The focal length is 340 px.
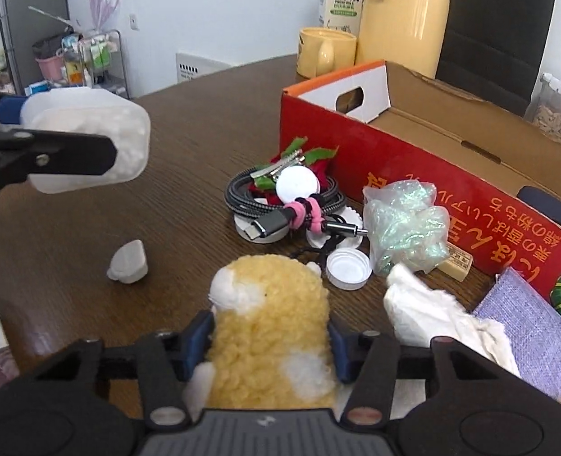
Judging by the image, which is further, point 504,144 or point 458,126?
point 458,126

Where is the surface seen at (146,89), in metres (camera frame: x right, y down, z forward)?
(-0.684, -0.721, 1.526)

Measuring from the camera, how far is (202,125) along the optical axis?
369 mm

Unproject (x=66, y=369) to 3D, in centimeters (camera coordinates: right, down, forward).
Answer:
(-5.6, 3.7, 6.9)

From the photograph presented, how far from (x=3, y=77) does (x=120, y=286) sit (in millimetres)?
3253

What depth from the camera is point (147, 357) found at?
0.254ft

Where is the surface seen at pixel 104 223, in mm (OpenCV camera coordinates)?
(-142, -4, 244)

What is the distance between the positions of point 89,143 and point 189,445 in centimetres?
12.1

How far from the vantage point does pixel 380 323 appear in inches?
7.64

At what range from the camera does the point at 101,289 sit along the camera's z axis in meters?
0.20

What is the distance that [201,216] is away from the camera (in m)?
0.26

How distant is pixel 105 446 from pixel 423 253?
193 mm

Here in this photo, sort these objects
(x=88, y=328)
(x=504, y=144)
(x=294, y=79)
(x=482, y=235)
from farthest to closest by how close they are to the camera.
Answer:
(x=294, y=79) → (x=504, y=144) → (x=482, y=235) → (x=88, y=328)

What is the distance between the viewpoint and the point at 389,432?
0.05 meters

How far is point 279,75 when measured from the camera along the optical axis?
517mm

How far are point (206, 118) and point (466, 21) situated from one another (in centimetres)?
48.6

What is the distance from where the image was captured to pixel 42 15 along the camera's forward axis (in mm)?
1682

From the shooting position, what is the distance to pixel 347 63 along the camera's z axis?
494 millimetres

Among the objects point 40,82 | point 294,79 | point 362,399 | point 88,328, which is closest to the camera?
point 362,399

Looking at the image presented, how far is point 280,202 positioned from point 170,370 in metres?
0.18

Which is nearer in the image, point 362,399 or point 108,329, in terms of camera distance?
point 362,399

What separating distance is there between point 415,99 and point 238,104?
0.776ft

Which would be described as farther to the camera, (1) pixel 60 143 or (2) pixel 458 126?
(2) pixel 458 126
